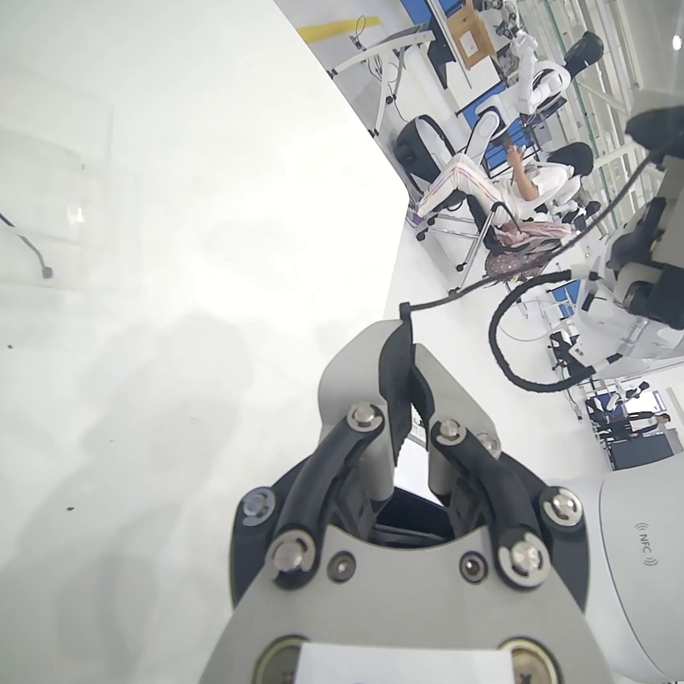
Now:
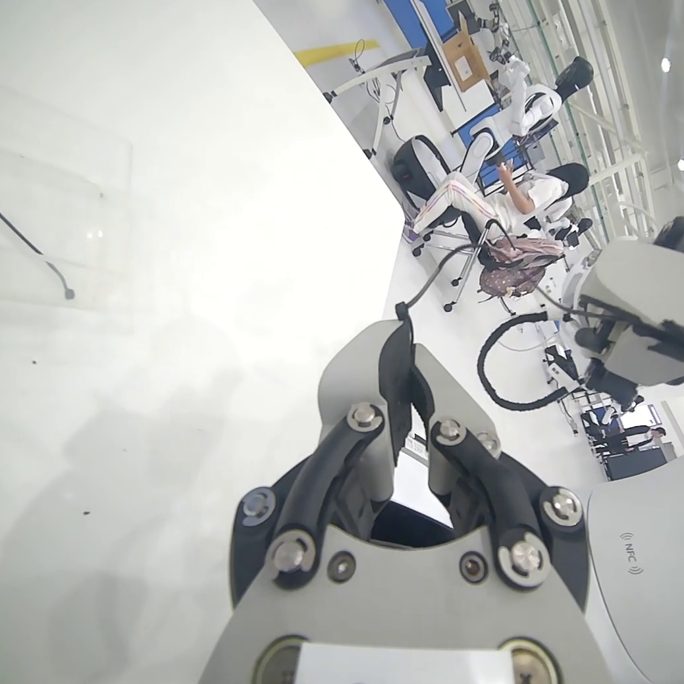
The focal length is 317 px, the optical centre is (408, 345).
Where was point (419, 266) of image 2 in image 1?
[423, 251]
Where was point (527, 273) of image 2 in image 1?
[534, 257]
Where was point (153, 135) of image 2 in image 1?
[139, 103]
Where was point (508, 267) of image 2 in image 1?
[514, 251]
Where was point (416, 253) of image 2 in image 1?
[420, 238]
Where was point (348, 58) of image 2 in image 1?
[349, 35]
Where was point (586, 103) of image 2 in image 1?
[594, 82]
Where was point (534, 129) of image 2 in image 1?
[542, 107]
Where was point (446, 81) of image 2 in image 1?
[451, 57]
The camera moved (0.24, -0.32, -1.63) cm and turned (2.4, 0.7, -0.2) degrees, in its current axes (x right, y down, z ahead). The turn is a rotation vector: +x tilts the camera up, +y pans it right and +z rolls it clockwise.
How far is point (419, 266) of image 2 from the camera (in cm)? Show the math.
In image 1: (423, 251)
Lens distortion: small
With the camera's turn undone = (423, 251) rotated by (-2.4, -0.7, 0.2) degrees = (419, 265)
Disparity in y = 265 - 266 = -1 px, too small to triangulate
Depth by eye ≈ 244.6 cm
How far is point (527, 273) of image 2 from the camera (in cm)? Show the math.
In image 1: (534, 257)
Lens distortion: small
With the camera's turn undone = (534, 257) rotated by (-2.4, -0.7, 0.2) degrees = (529, 272)
Disparity in x = 529 - 527 = 2 px, too small to triangulate
Depth by eye ≈ 239.7 cm
